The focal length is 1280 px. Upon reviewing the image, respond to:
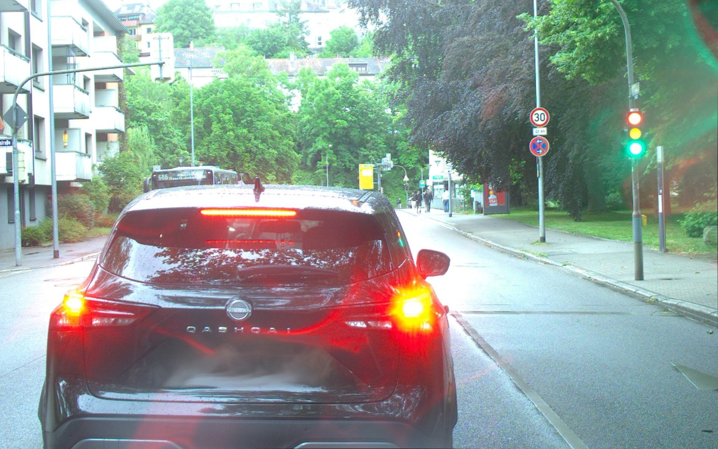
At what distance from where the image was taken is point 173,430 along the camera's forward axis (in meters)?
5.06

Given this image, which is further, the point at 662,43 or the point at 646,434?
the point at 662,43

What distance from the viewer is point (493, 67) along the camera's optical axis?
58064 millimetres

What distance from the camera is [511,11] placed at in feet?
182

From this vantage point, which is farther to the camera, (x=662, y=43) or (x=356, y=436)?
(x=662, y=43)

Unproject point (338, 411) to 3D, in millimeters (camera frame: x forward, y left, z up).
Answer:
(5171, 71, -767)

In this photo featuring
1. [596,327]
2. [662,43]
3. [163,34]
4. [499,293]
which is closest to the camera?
[596,327]

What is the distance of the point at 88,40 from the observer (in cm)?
5388

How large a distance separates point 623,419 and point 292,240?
15.6 ft

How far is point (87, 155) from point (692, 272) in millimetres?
32997

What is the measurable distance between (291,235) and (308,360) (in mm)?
504

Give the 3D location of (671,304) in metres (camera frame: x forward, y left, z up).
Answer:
(19.47, -4.79, -1.28)

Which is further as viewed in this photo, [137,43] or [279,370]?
[137,43]

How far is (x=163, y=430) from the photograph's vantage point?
5.10 meters

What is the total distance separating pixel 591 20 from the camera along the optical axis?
3193 cm

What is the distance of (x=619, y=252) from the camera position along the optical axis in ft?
106

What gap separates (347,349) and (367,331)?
13 cm

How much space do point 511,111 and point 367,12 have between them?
50.9 ft

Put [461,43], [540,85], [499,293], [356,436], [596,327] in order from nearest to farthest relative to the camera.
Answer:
1. [356,436]
2. [596,327]
3. [499,293]
4. [540,85]
5. [461,43]

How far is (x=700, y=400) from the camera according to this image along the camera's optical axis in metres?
10.1

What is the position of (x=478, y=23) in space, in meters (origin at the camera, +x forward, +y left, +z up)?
(55.31, -5.24, 8.44)

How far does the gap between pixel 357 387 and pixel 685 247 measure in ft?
87.4

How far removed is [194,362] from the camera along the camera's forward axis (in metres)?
5.14
